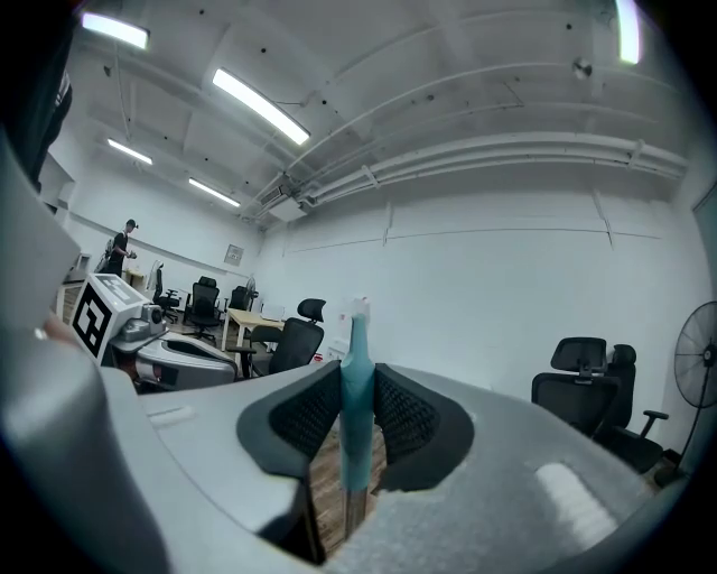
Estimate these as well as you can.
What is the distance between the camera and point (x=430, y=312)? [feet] Roughly 4.7 ft.
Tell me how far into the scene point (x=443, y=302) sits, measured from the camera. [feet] Point (x=443, y=302) sits about 4.6 ft away.
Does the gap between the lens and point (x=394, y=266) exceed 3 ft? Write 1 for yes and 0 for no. 1
